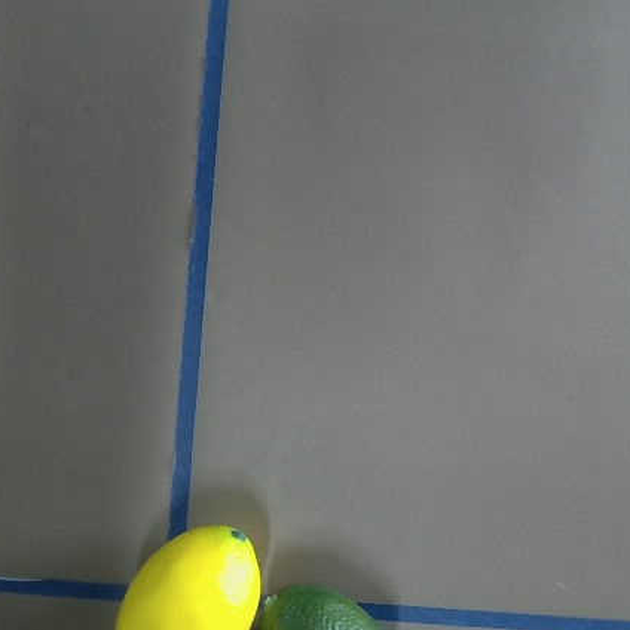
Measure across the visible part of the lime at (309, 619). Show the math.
Physical span ≈ 6.0 cm
Endpoints: (257, 619), (373, 619)
Span in pixels = 373 − 257 = 116 px
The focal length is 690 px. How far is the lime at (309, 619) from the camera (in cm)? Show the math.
Distance from the camera = focal length × physical span ÷ span in pixels = 690 × 6.0 ÷ 116 = 35.7 cm
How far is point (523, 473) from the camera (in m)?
0.381
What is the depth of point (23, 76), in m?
0.352
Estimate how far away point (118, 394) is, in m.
0.370
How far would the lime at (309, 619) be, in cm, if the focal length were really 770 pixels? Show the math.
Distance from the camera = focal length × physical span ÷ span in pixels = 770 × 6.0 ÷ 116 = 39.8 cm
